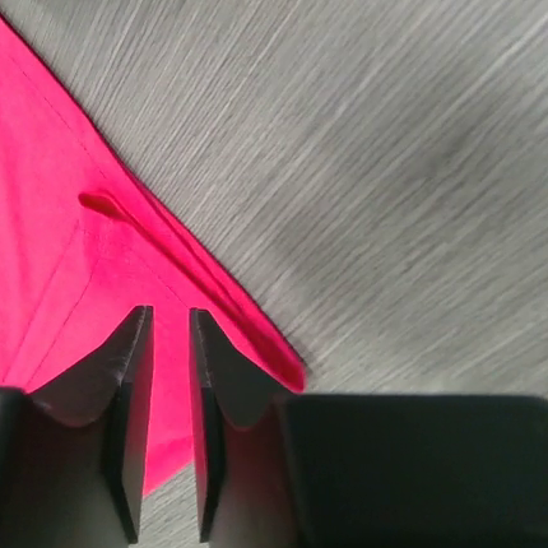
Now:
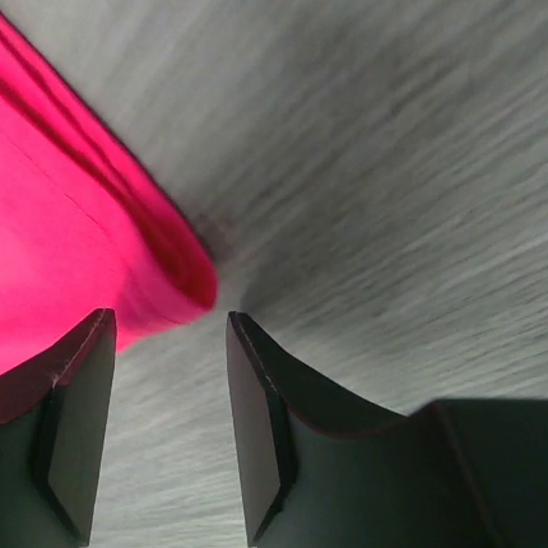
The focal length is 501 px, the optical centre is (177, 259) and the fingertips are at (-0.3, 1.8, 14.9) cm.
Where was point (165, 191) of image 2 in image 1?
[267, 315]
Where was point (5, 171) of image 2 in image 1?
[150, 299]
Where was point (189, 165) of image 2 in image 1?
[283, 299]
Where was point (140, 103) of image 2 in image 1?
[250, 259]
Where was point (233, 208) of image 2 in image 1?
[313, 327]
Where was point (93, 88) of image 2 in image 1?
[222, 251]
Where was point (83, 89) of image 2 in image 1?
[216, 252]
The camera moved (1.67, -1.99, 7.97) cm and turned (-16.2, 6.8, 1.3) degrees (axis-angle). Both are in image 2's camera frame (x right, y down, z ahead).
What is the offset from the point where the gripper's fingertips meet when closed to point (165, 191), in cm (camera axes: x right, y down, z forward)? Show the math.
Same point in image 1: (267, 315)
Lens distortion: small
Without the rotation = (267, 315) rotated by (16.2, -6.8, -1.3) degrees = (206, 171)
Shift in x = 206 - 165 = 41 px
Pixels from centre = 206 - 177 = 29 px
Depth = (focal length · move right - pixels from centre · move ahead) / shift = (501 · 1.67 - 29 · 7.97) / 41 = (836.67 - 231.13) / 41 = 605.54 / 41 = 14.8 cm
Right of the camera = (x - centre x) · depth / focal length = (165 - 177) · 14.8 / 501 = -0.4 cm
Down from the camera = (y - centre y) · depth / focal length = (191 - 259) · 14.8 / 501 = -2.0 cm
Offset = (right, down, depth) - fingertips = (-0.4, -2.0, 14.8) - (-0.3, 1.8, 14.9) = (-0.1, -3.8, -0.1) cm
Between the fingers? no
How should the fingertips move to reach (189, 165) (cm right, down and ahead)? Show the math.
Same point in image 1: (283, 299)
Lens distortion: small
Without the rotation = (283, 299) rotated by (16.2, -6.8, -1.3) degrees = (222, 154)
Shift in x = 222 - 189 = 33 px
Pixels from centre = 222 - 177 = 45 px
Depth = (focal length · move right - pixels from centre · move ahead) / shift = (501 · 1.67 - 45 · 7.97) / 33 = (836.67 - 358.65) / 33 = 478.02 / 33 = 14.5 cm
Right of the camera = (x - centre x) · depth / focal length = (189 - 177) · 14.5 / 501 = 0.3 cm
Down from the camera = (y - centre y) · depth / focal length = (165 - 259) · 14.5 / 501 = -2.7 cm
Offset = (right, down, depth) - fingertips = (0.3, -2.7, 14.5) - (-0.3, 1.8, 14.9) = (0.6, -4.5, -0.4) cm
Between the fingers? no
